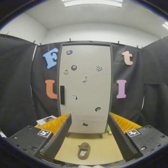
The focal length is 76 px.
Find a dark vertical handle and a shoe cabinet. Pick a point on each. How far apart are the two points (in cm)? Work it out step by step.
Dark vertical handle: at (62, 95), depth ≈ 50.9 cm
Shoe cabinet: at (85, 88), depth ≈ 50.4 cm
Difference across the image ≈ 17.2 cm
Depth difference = 50.9 − 50.4 = 0.5 cm
Total distance = √(difference across the image² + depth difference²) = √(17.2² + 0.5²) = 17.2 cm
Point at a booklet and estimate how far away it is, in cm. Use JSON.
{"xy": [46, 120], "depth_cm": 69.7}
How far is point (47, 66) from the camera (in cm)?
103.4
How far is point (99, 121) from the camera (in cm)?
52.3
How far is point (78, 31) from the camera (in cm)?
105.5
